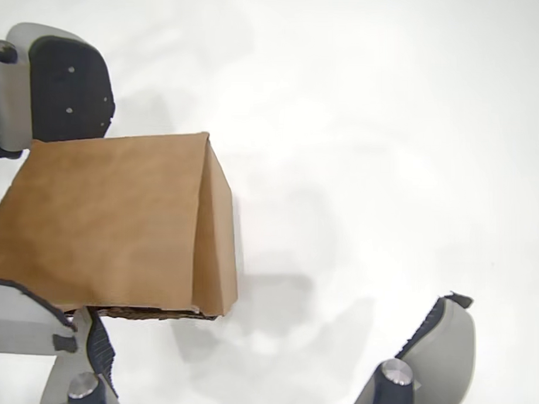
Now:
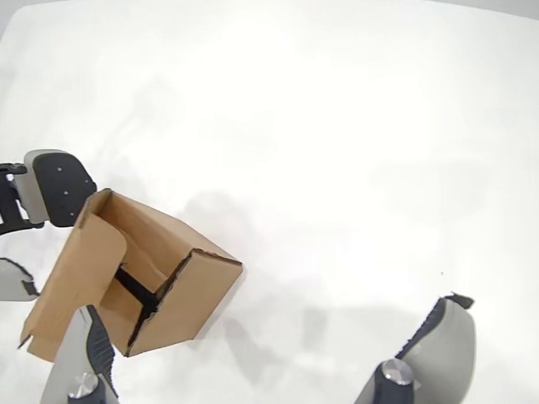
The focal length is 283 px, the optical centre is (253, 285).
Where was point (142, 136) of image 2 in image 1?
[159, 37]
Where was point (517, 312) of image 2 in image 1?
out of view
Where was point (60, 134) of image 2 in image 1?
[22, 9]
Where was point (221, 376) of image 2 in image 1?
[247, 360]
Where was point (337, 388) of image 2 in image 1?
hidden
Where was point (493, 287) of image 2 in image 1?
[534, 290]
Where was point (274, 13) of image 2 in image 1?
out of view
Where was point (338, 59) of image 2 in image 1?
[429, 16]
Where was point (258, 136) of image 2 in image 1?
[326, 78]
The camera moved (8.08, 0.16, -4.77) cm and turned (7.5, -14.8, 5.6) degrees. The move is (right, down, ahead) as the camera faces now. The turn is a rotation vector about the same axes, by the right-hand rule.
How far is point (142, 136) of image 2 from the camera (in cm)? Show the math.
Match in image 1: (159, 37)
Lens distortion: too large to triangulate
Depth by eye ≈ 27.4 cm
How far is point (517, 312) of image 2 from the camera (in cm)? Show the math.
Match in image 1: out of view, so can't triangulate
Depth by eye ≈ 16.8 cm
